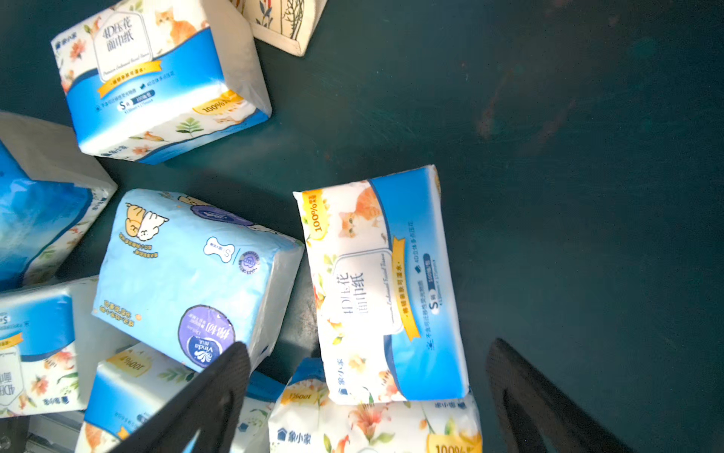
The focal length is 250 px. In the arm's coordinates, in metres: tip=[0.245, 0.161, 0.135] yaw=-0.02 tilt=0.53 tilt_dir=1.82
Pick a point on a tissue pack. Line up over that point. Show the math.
Tissue pack: pixel (162, 79)
Spot straight below the gripper: (377, 312)
Offset right in the image ≈ -0.152 m
Offset up in the image ≈ 0.141 m
Image right, in the arm's axes = (cos(yaw), sin(yaw)) = (cos(-0.02), sin(-0.02)) = (1.000, -0.020)
Image up, in the arm's axes = (-sin(yaw), cos(yaw)) = (0.020, 1.000)
Move = offset right × image right + offset up × image up = -0.152 × (1.000, -0.020) + 0.141 × (0.020, 1.000) = (-0.149, 0.144) m
Goal = tip + move = (0.245, 0.161) + (-0.149, 0.144) = (0.096, 0.305) m
Length of the move = √((-0.149)² + 0.144²) = 0.207 m
Lined up to begin with (within 0.02 m)? 0.207 ≥ 0.02, so no
